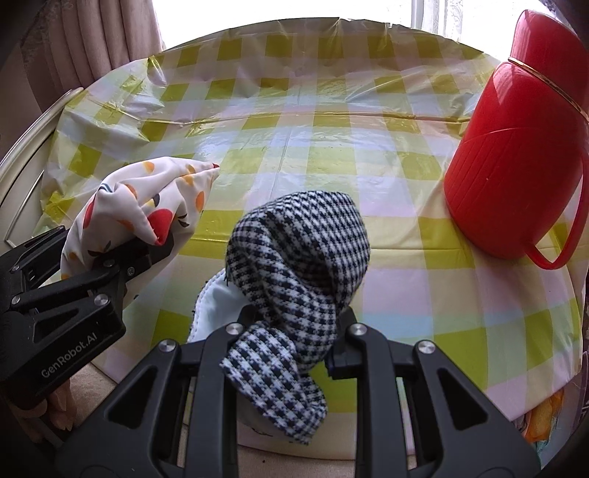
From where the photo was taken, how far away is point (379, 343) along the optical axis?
0.071 metres

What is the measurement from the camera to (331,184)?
0.233 m

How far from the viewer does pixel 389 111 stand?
321 mm

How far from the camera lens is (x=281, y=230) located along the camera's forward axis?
79 mm

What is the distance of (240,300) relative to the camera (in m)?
0.097

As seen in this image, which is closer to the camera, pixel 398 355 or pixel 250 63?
pixel 398 355

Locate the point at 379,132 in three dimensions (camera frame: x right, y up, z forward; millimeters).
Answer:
(117, 138, 290)

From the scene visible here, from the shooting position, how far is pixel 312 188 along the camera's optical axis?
0.232 metres

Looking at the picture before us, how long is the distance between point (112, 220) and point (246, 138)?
0.266 meters

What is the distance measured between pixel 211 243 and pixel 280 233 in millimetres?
143

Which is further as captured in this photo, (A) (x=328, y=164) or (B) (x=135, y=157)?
(B) (x=135, y=157)

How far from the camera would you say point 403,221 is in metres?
0.197

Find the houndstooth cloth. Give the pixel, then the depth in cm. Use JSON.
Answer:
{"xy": [302, 250], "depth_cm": 7.8}

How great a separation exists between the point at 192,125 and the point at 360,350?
1.426ft

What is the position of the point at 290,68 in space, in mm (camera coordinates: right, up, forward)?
(-15, 329, 382)

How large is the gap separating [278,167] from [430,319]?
0.221 meters

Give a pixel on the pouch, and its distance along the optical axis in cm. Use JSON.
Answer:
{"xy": [147, 210], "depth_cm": 8.3}

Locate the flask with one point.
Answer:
(515, 147)

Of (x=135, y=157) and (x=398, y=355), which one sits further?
(x=135, y=157)

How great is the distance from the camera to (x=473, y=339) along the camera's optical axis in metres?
0.123
